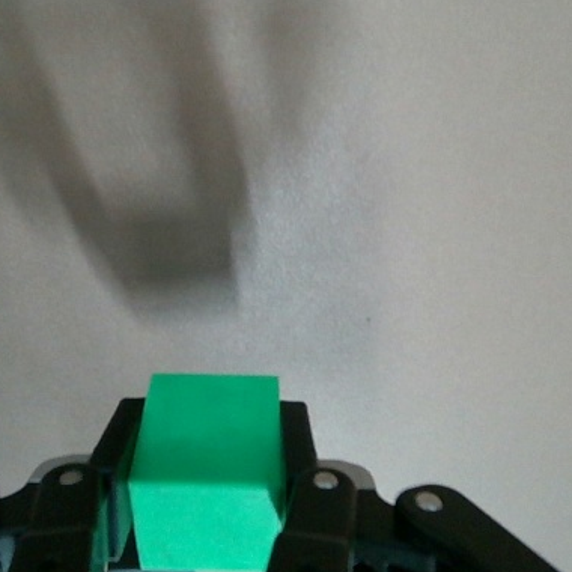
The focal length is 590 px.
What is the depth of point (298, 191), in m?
0.173
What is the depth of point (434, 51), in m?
0.151
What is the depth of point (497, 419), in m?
0.247
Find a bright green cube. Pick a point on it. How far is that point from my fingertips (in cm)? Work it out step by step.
Where the fingertips would meet: at (211, 458), depth ≈ 16.4 cm
Bright green cube: at (208, 456), depth ≈ 12.8 cm
Ahead = object depth - fingertip depth = 12.8 - 16.4 = -3.6 cm
Right of the fingertips ≈ 0.2 cm
Down from the fingertips ≈ -1.4 cm
Total distance = sqrt(ahead^2 + right^2 + down^2) = sqrt((-3.6)^2 + 0.2^2 + (-1.4)^2) = 3.9 cm
